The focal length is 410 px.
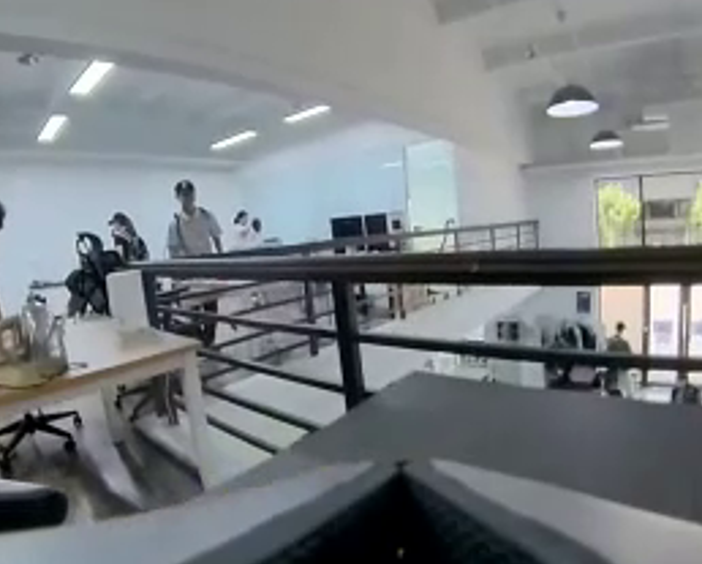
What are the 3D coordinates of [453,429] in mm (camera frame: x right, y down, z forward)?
(174, 260, 691)

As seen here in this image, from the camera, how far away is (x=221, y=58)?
244.2 cm

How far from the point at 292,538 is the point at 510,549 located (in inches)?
1.67

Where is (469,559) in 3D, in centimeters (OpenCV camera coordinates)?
(2.4, 6.2, 8.0)

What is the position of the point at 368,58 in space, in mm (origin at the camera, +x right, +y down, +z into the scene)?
(120, -1949, 3306)

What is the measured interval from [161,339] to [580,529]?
5.327 feet

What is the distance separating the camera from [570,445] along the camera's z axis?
0.567m

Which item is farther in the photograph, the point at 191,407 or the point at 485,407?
the point at 191,407

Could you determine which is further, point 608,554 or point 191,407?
point 191,407

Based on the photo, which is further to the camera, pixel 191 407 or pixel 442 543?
pixel 191 407

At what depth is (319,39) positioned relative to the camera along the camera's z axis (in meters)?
2.915

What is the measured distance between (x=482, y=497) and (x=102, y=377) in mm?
1373

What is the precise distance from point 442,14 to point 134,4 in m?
2.966

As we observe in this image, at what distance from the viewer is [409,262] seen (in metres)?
1.019

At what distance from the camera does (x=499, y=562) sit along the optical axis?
7.1 centimetres

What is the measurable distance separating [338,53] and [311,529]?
3542mm

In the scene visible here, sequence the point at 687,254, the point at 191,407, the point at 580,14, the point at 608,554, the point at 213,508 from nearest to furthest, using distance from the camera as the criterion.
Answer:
the point at 608,554 → the point at 213,508 → the point at 687,254 → the point at 191,407 → the point at 580,14

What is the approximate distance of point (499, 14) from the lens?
3550mm

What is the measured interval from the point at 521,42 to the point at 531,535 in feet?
17.122

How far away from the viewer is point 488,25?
3.766m

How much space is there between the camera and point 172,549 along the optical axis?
0.070 metres

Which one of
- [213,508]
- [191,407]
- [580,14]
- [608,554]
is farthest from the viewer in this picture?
[580,14]

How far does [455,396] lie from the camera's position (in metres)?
0.821
